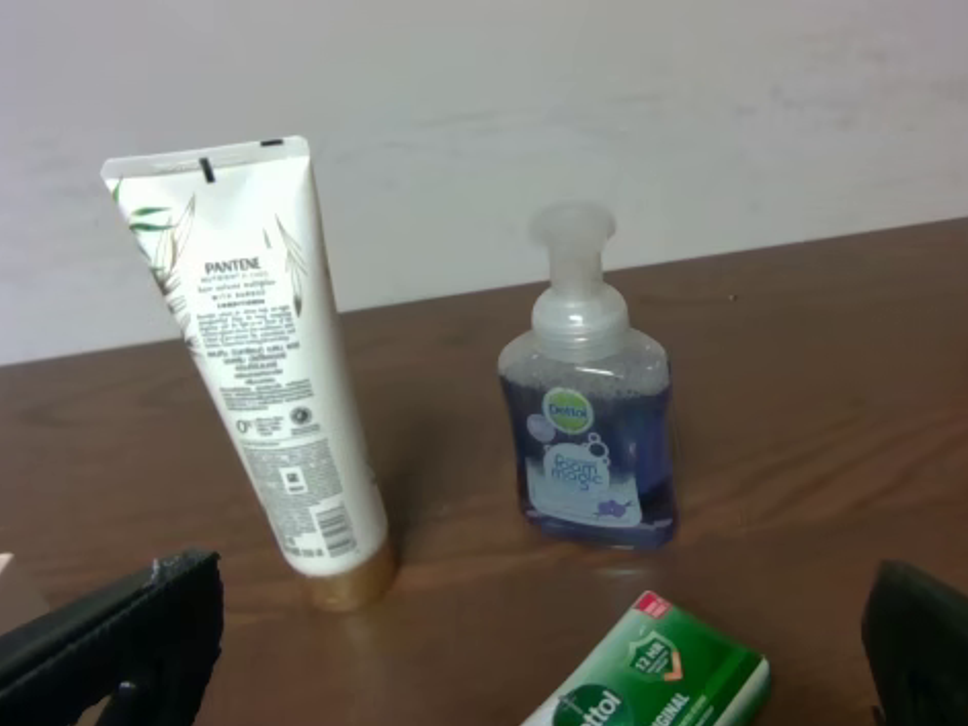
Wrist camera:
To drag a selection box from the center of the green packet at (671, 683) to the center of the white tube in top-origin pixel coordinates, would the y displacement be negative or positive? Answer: negative
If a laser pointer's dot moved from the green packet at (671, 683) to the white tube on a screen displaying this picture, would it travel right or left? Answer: left
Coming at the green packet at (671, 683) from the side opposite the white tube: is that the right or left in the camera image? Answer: right
